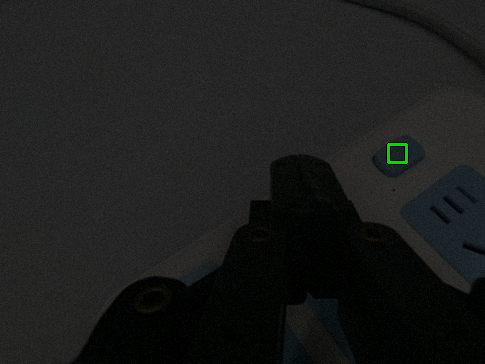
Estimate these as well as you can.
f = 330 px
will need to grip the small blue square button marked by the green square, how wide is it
0.011 metres
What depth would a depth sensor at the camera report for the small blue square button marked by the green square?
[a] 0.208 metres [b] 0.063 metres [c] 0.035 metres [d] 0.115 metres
[d] 0.115 metres
